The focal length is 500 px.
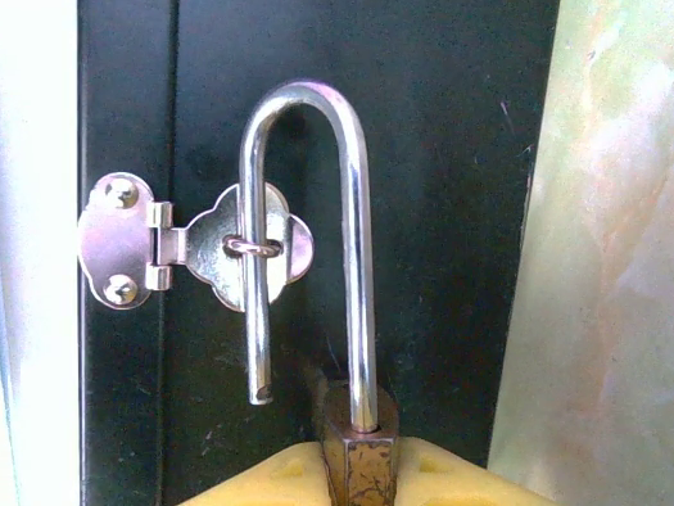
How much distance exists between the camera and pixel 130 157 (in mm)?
91

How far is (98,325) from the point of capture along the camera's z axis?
0.095 metres

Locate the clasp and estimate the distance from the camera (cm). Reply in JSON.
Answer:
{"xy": [215, 244], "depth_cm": 9.4}

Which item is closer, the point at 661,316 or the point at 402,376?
the point at 661,316

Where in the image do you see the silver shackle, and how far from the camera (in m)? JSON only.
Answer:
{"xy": [356, 248], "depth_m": 0.079}

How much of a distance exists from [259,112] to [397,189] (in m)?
0.031

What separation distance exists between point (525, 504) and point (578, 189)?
5.4 cm

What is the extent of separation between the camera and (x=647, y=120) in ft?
0.246

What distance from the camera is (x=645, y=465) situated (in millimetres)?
70

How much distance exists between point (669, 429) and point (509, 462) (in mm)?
44

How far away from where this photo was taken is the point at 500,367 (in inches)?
4.34

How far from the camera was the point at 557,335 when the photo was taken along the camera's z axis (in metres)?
0.092

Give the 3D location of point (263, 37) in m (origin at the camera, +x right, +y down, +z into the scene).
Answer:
(-0.013, -0.039, 0.092)

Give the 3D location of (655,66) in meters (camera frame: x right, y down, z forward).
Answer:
(0.048, -0.028, 0.074)

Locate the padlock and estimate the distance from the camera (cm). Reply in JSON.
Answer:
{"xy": [358, 487], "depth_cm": 7.6}

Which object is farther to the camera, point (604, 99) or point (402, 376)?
point (402, 376)

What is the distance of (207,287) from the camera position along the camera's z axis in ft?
0.316

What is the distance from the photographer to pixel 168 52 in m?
0.090
